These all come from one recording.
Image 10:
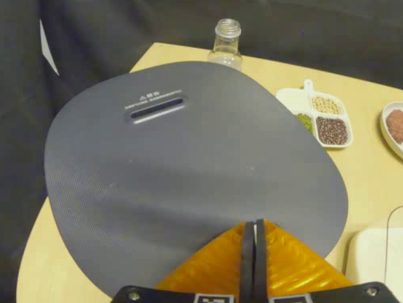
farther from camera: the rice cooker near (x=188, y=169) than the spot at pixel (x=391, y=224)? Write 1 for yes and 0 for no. 0
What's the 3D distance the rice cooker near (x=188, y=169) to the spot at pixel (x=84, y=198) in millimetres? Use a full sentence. The straight-line distance between the rice cooker near (x=188, y=169) and the spot at pixel (x=84, y=198) is 78 millimetres.
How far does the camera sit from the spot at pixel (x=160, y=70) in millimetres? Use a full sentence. The camera sees the spot at pixel (x=160, y=70) at a depth of 210 millimetres.
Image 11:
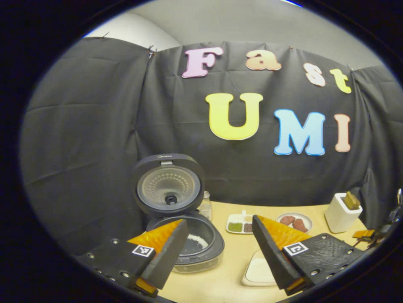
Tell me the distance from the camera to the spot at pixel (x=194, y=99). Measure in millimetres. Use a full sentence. The spot at pixel (x=194, y=99) appears at a camera distance of 840 millimetres.
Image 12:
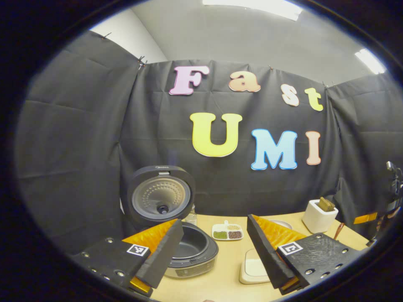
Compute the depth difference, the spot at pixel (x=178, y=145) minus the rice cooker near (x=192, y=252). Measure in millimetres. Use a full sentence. The extra depth of the spot at pixel (x=178, y=145) over the rice cooker near (x=192, y=252) is 534 millimetres.
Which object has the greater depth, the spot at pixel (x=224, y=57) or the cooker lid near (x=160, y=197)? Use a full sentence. Looking at the spot at pixel (x=224, y=57) and the cooker lid near (x=160, y=197), the one further back is the spot at pixel (x=224, y=57).
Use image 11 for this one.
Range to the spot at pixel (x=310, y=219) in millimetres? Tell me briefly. The spot at pixel (x=310, y=219) sits 459 millimetres from the camera.
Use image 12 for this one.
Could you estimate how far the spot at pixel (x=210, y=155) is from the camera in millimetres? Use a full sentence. Looking through the camera, the spot at pixel (x=210, y=155) is about 894 millimetres away.
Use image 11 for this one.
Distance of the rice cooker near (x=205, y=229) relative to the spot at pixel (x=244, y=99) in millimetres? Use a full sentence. The spot at pixel (x=244, y=99) and the rice cooker near (x=205, y=229) are 804 millimetres apart.
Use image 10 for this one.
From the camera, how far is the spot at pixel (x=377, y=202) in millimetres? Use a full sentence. The camera sees the spot at pixel (x=377, y=202) at a depth of 392 millimetres.
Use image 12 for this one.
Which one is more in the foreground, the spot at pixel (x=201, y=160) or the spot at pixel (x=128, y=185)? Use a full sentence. Checking the spot at pixel (x=201, y=160) against the spot at pixel (x=128, y=185), the one with less depth is the spot at pixel (x=128, y=185).
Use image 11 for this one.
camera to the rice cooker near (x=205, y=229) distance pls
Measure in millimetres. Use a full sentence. The rice cooker near (x=205, y=229) has a depth from the camera of 410 millimetres.
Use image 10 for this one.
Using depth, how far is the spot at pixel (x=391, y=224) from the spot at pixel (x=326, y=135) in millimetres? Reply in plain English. Straight-line distance, the spot at pixel (x=391, y=224) to the spot at pixel (x=326, y=135): 249 millimetres.
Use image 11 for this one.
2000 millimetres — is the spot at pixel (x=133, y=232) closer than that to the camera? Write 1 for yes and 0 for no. 1
